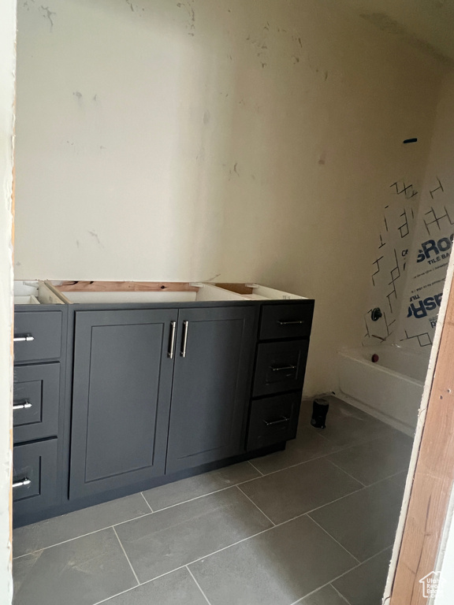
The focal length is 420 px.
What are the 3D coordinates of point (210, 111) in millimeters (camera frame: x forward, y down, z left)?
(2205, -1012, 90)

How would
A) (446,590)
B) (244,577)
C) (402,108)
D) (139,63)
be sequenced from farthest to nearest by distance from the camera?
(402,108), (139,63), (244,577), (446,590)

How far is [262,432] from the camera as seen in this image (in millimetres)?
2133

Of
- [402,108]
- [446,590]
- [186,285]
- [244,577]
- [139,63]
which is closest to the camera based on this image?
[446,590]

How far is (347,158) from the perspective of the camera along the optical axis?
2.81 metres

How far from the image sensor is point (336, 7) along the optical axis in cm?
249

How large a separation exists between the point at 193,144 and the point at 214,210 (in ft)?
1.21

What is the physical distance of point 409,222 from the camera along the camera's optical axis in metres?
3.29

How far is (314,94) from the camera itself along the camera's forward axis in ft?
8.41

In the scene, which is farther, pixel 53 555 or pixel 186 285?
pixel 186 285

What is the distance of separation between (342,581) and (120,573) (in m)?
0.78

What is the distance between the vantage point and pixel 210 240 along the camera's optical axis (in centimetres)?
238

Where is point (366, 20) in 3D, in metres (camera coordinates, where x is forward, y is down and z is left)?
(2.63, -1.78, -0.88)

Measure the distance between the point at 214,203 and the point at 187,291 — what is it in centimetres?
52

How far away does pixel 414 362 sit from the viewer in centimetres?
328

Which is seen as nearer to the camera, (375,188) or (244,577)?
(244,577)

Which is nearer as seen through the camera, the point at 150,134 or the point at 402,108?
the point at 150,134

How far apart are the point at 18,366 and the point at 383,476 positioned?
5.95 feet

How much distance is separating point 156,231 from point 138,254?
0.16 metres

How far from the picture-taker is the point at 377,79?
9.23 feet

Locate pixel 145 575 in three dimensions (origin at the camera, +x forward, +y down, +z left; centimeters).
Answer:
(141, 93, 28)

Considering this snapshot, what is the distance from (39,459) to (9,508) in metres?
0.67

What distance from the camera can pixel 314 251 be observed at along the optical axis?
9.32 feet
